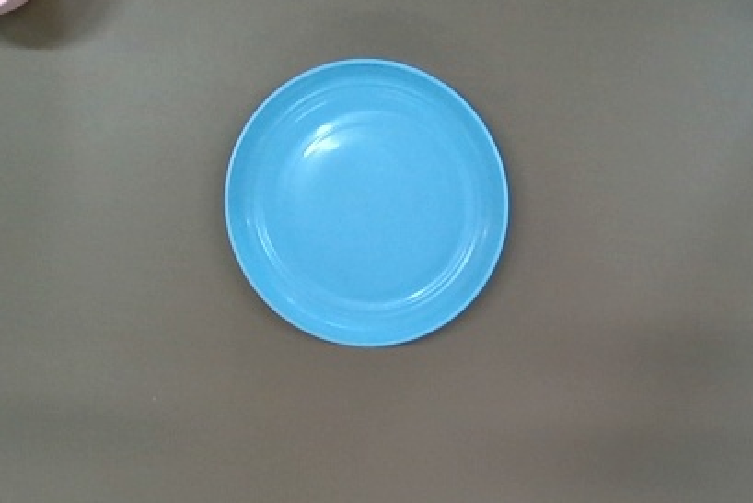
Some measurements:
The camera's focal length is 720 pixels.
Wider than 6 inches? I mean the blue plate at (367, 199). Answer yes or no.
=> yes
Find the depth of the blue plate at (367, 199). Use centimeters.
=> Somewhere near 51.9 centimeters.
